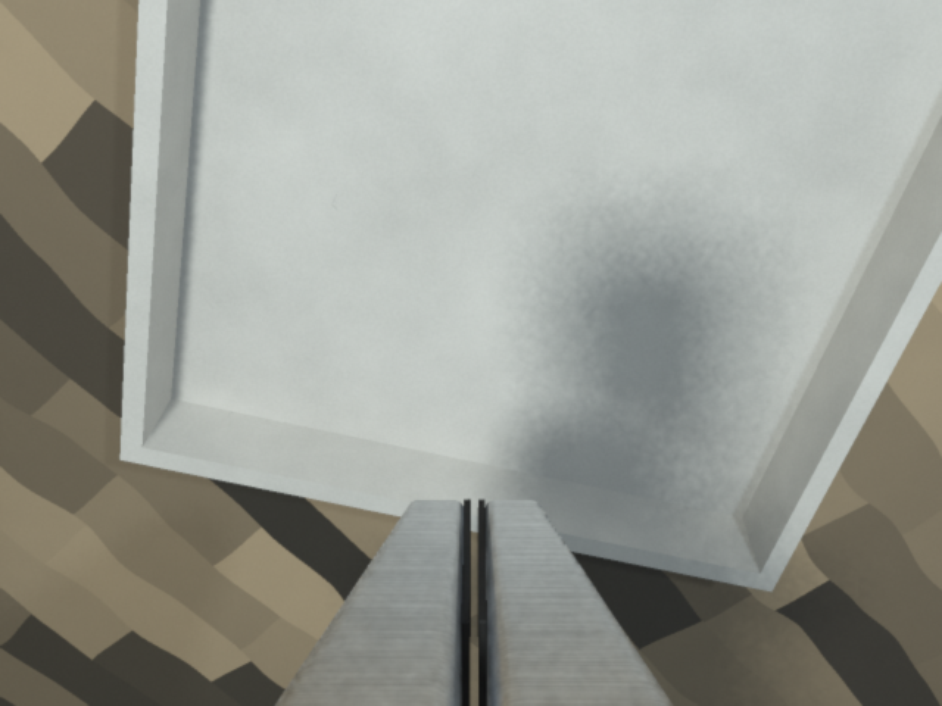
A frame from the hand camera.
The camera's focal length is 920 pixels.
| jaw tip to the point at (41, 21) distance (cm) | 19.3 |
| sideways offset of the point at (218, 261) from fingertips (cm; positive means right) | -7.3 |
| lateral move to align with the tray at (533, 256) (cm; use signs: + is right) | +1.6 |
| gap fingertips the point at (293, 283) (cm) | 16.3 |
